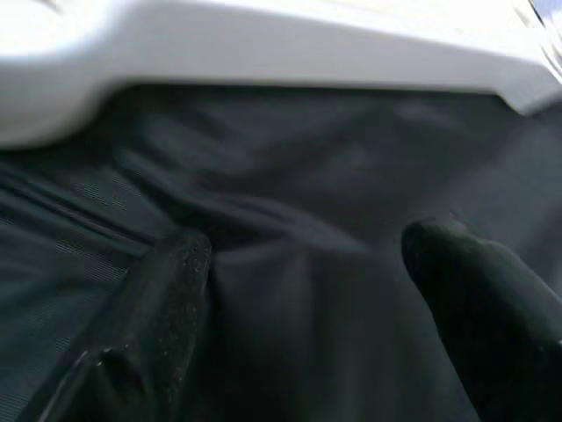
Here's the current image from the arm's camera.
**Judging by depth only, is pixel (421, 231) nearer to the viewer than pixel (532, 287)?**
nope

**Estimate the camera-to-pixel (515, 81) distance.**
23.3 cm

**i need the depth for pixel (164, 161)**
10.6 cm

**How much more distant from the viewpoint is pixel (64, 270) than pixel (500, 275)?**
2.3 cm

